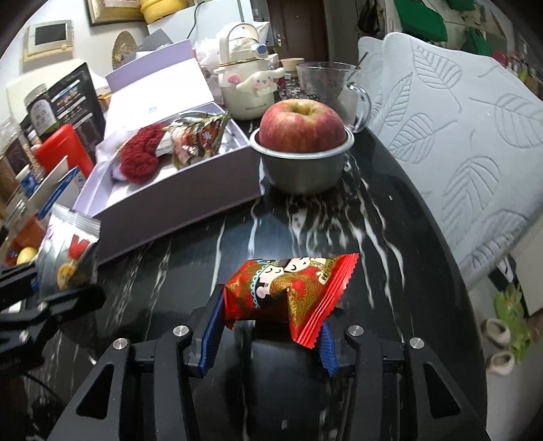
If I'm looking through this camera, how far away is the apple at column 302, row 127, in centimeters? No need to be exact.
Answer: The apple at column 302, row 127 sits about 15 centimeters away.
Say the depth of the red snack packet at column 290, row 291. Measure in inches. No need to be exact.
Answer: It's 3 inches away.
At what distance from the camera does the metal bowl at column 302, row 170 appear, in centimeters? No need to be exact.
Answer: Its depth is about 17 centimeters.
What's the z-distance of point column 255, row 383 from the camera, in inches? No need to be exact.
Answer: 4 inches from the camera.
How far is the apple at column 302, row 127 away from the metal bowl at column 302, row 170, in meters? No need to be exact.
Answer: They're about 0.04 meters apart.
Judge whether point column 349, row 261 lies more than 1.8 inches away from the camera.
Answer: Yes
